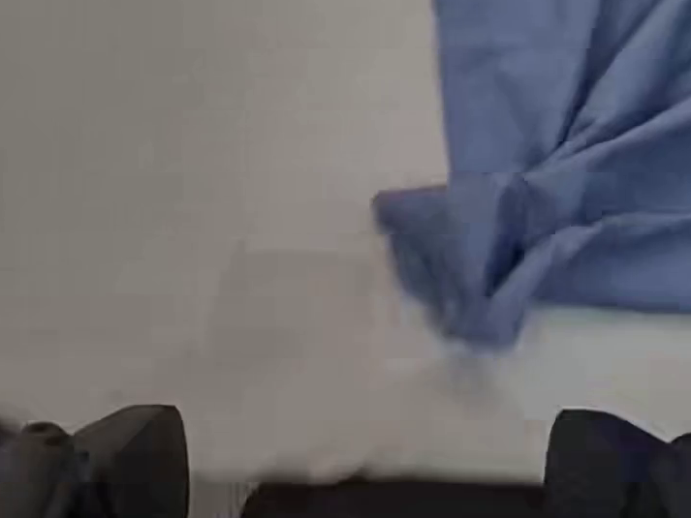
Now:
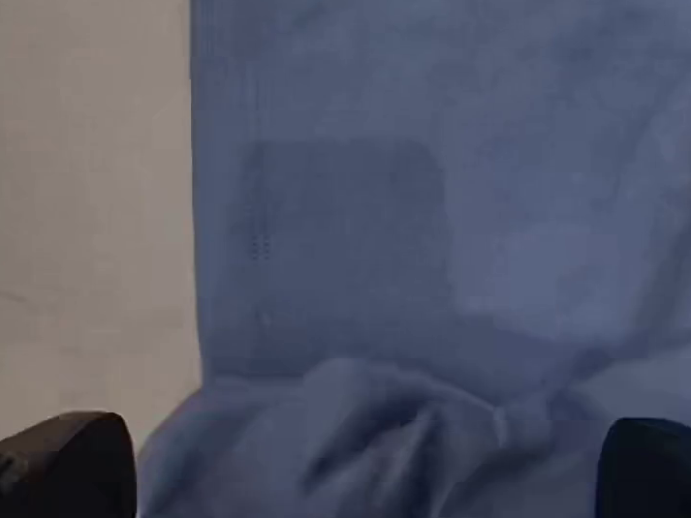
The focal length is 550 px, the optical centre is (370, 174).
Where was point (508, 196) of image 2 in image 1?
out of view
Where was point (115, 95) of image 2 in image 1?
out of view
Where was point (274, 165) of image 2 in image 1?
out of view
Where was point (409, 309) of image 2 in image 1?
out of view
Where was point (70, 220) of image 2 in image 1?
out of view
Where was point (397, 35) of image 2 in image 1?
out of view
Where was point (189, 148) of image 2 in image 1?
out of view
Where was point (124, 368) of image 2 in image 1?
out of view
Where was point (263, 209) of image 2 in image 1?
out of view
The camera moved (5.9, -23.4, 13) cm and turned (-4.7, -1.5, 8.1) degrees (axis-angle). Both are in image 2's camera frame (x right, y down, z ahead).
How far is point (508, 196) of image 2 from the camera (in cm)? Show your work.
Match in image 1: out of view, so can't triangulate
Depth by eye ≈ 13.7 cm
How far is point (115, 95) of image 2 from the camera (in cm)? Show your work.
Match in image 1: out of view, so can't triangulate
Depth by eye ≈ 15.7 cm
